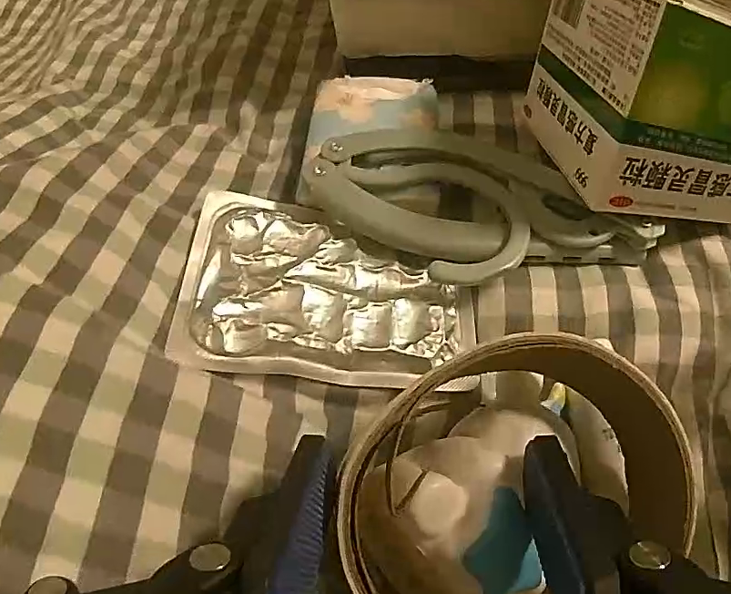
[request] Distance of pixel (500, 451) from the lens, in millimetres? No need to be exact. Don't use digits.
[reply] one hundred twelve millimetres
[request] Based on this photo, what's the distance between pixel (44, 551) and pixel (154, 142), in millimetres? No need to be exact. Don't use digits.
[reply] one hundred sixty-five millimetres
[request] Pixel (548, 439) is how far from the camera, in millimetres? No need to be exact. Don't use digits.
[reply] one hundred five millimetres
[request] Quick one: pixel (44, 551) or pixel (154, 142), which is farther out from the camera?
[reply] pixel (154, 142)
